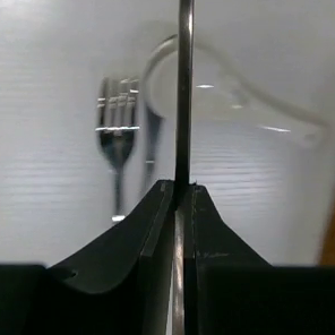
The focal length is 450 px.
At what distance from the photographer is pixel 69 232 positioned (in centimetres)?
29.1

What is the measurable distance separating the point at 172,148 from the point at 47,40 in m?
0.097

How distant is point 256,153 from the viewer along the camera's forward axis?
11.55 inches

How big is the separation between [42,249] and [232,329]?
0.909ft

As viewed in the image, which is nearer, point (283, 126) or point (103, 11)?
point (103, 11)

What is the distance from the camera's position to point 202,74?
0.824 ft

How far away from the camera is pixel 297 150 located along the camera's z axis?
29.8 centimetres

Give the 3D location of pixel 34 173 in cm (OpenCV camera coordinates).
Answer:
(-7.9, 0.3, 27.0)

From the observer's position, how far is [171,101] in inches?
9.80

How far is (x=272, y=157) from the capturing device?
0.974 ft

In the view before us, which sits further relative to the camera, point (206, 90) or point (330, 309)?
point (206, 90)

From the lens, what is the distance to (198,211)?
0.369 ft

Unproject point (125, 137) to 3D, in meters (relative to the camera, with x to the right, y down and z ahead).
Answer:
(-0.025, -0.018, 0.271)

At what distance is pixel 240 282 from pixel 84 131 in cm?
24.0

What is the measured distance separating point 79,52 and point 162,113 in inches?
2.23

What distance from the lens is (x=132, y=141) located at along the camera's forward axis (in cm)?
27.3

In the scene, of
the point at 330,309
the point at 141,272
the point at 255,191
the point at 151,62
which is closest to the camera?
the point at 330,309
